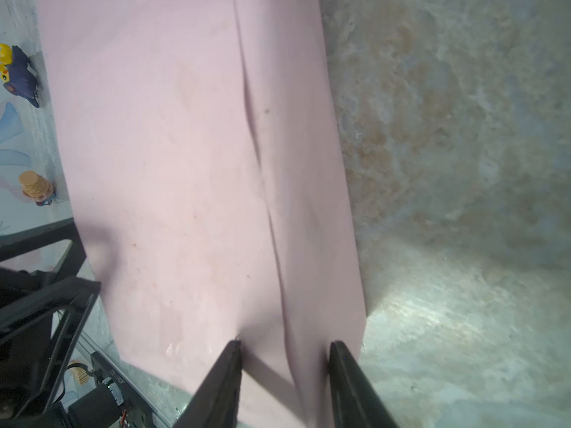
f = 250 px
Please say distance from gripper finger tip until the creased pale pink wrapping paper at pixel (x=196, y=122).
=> 8.5 centimeters
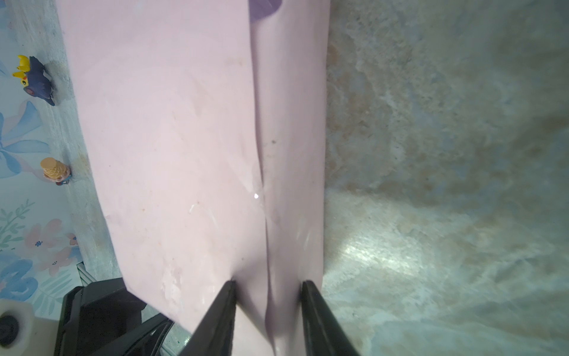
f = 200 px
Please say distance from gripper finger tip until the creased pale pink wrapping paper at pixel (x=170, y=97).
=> 9.3 centimeters
